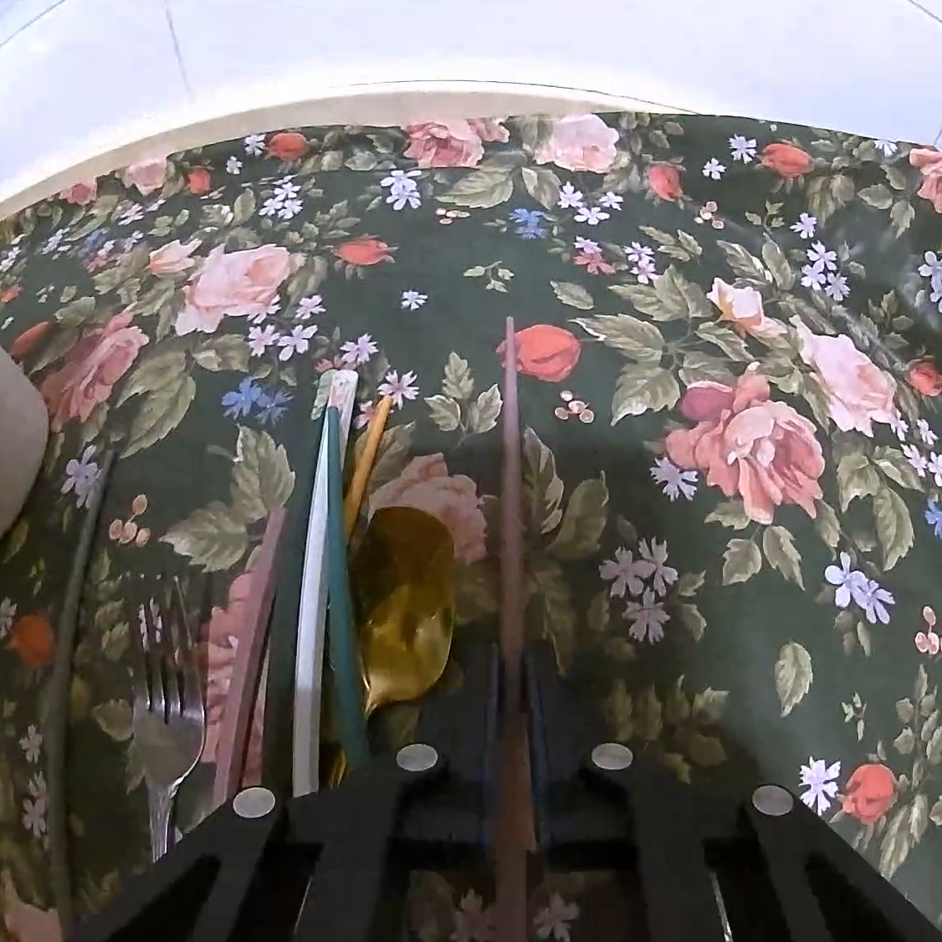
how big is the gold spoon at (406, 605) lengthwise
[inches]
1.9 inches
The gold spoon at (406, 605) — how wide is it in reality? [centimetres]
2.4 centimetres
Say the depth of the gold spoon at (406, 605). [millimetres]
123 millimetres
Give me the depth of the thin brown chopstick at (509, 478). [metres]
0.146 metres
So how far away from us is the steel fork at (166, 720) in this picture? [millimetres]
114 millimetres
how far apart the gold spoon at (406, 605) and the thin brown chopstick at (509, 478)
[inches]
1.9 inches
